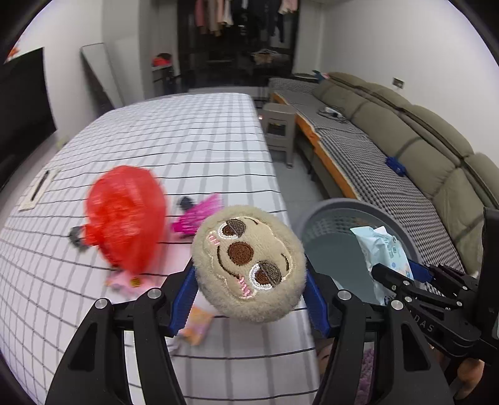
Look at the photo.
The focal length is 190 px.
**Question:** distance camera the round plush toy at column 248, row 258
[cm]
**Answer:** The round plush toy at column 248, row 258 sits about 9.5 centimeters away.

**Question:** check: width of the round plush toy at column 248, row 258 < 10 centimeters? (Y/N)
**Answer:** Y

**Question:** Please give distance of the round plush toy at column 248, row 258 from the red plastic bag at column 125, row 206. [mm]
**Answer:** Around 129 millimeters.

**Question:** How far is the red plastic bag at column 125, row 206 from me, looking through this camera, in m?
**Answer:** Looks like 0.150 meters.

